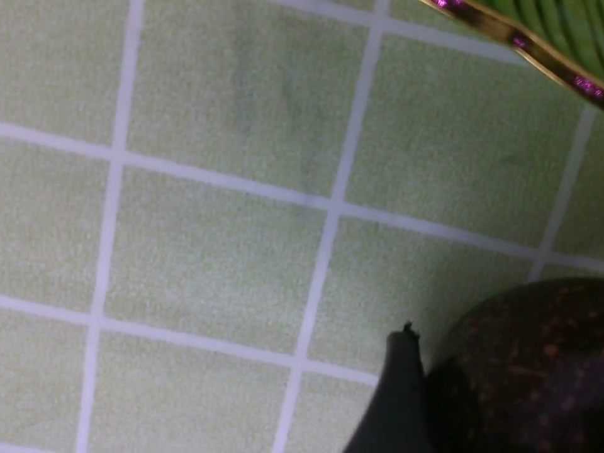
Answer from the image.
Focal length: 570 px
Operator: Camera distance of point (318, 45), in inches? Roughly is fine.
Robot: Estimated at 5 in.
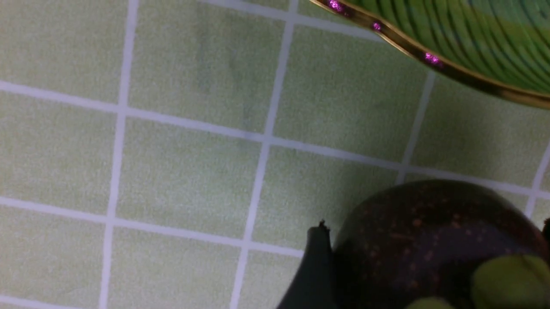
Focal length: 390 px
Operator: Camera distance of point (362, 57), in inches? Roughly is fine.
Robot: Estimated at 5 in.
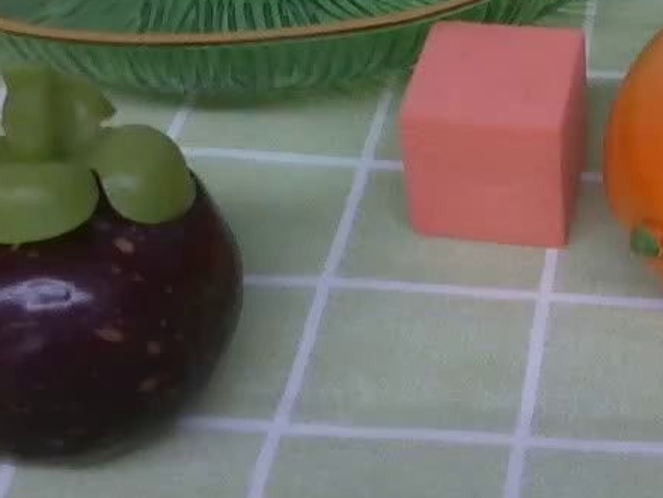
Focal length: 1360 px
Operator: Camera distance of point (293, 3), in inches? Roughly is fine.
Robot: Estimated at 15 in.
